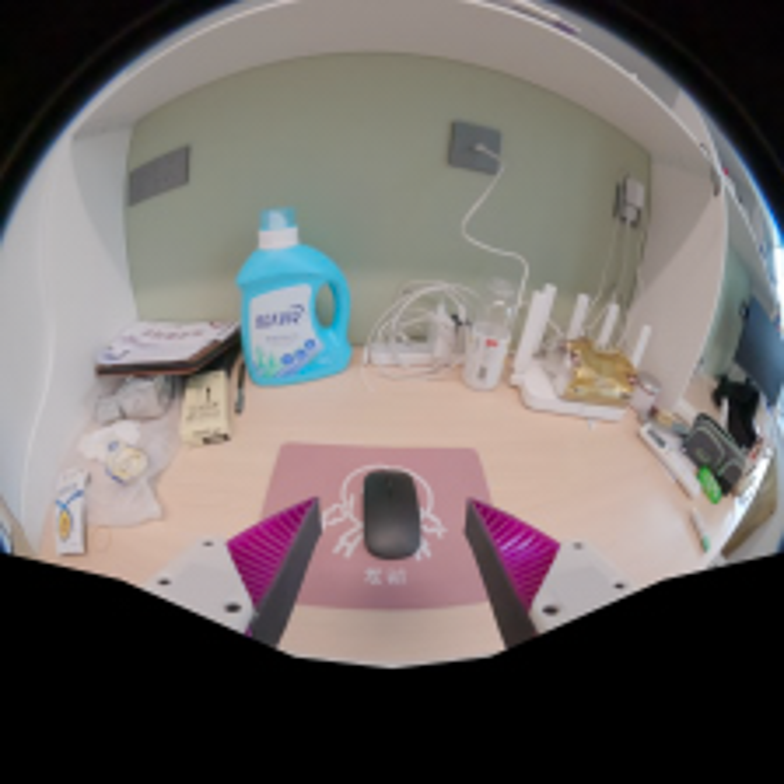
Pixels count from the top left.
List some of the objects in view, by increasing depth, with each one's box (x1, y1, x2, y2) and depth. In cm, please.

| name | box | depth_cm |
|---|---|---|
| pink mouse pad | [262, 444, 490, 609] | 26.1 |
| black computer mouse | [364, 469, 420, 560] | 30.6 |
| beige tissue pack | [178, 371, 231, 444] | 37.6 |
| stacked notebook | [94, 322, 238, 374] | 42.0 |
| blue detergent bottle | [238, 210, 350, 385] | 43.6 |
| gold foil package | [553, 340, 637, 410] | 43.6 |
| clear plastic bottle | [462, 276, 514, 392] | 45.0 |
| white power strip | [368, 343, 434, 368] | 54.2 |

